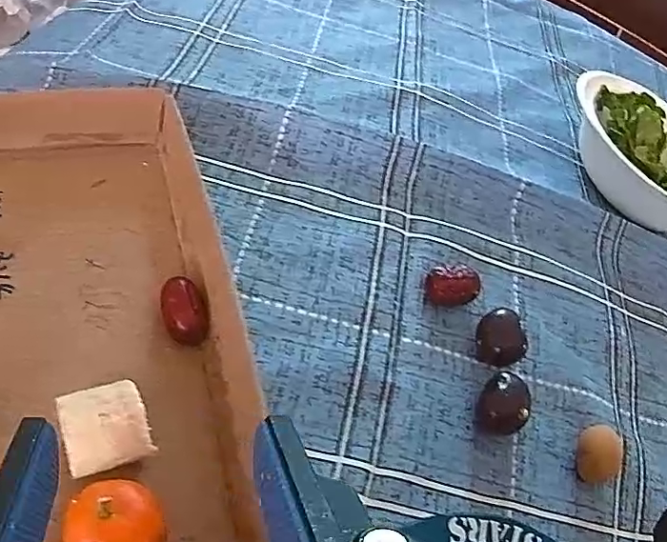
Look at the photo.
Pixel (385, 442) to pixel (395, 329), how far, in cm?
about 6.2 cm

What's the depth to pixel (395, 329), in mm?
about 294 mm

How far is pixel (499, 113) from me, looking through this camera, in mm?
about 444 mm

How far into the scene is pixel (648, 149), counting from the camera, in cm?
about 38.8 cm

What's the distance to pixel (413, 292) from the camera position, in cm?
about 30.9 cm

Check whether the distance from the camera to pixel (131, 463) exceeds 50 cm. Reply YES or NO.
NO

